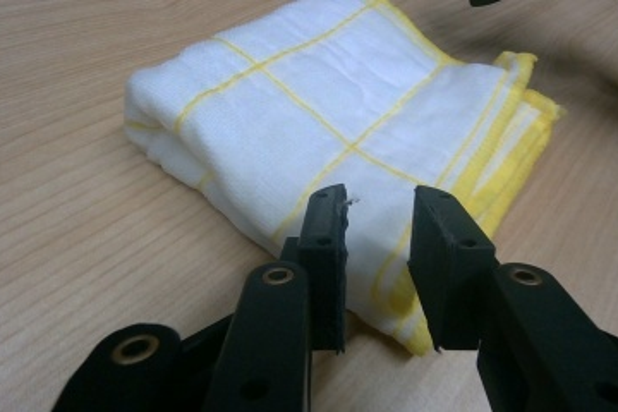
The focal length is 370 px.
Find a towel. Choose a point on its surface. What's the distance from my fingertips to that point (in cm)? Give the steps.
Where the fingertips would meet: at (376, 231), depth ≈ 11.4 cm
Towel: at (342, 112), depth ≈ 14.6 cm
Forward = object depth - fingertip depth = 14.6 - 11.4 = 3.2 cm
Right of the fingertips ≈ -1.1 cm
Down from the fingertips ≈ -4.4 cm
Total distance = √(forward² + right² + down²) = √(3.2² + (-1.1)² + (-4.4)²) = 5.6 cm
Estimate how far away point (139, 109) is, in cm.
12.7
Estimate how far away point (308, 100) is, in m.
0.14
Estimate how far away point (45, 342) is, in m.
0.10
